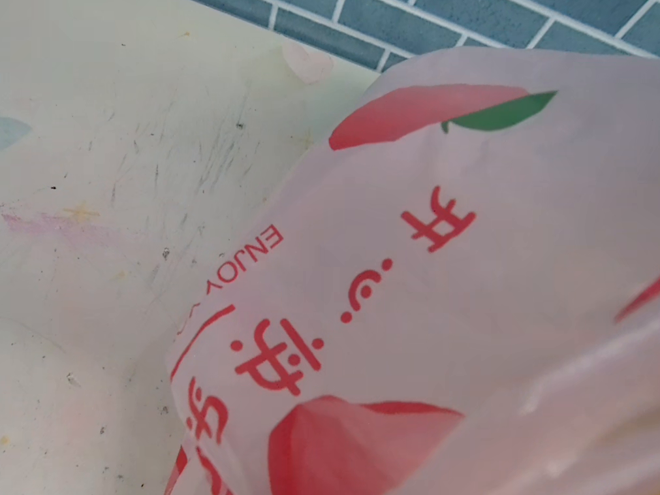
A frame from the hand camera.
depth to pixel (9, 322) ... 0.26 metres
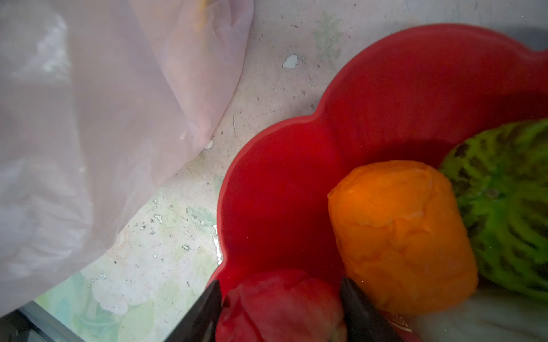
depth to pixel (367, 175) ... 0.09 metres
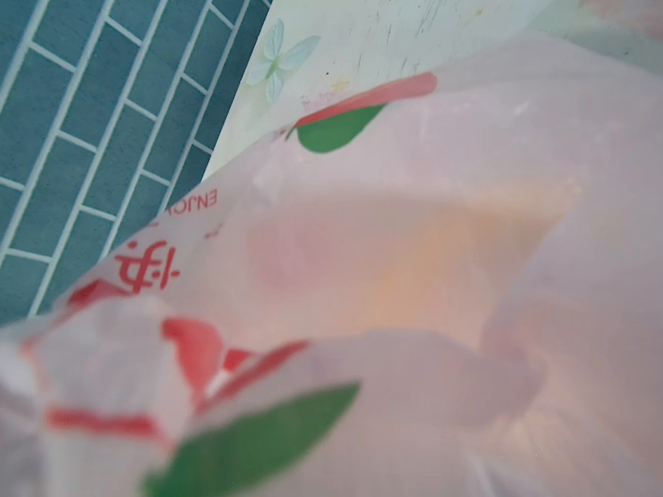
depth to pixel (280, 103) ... 0.41 metres
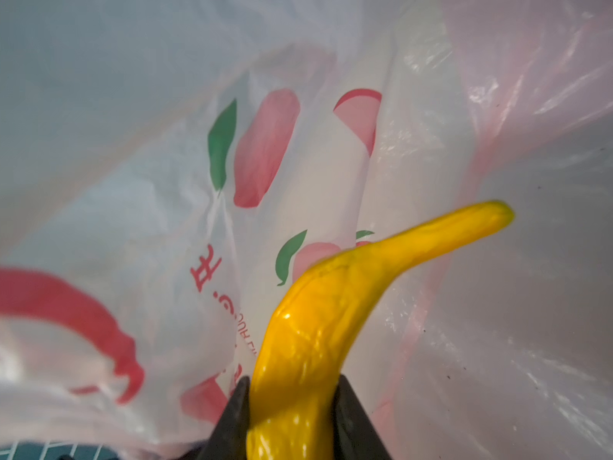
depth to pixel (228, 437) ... 0.06 metres
